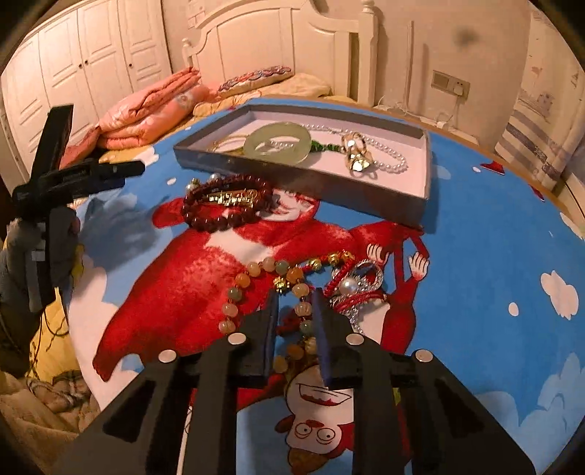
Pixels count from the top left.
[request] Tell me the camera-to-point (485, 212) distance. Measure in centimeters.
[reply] 17.7
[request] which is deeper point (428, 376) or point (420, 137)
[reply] point (420, 137)
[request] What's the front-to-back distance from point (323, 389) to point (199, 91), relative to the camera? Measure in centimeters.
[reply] 86.8
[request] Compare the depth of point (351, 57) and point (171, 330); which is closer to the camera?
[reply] point (171, 330)
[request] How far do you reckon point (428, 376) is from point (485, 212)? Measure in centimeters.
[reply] 21.9
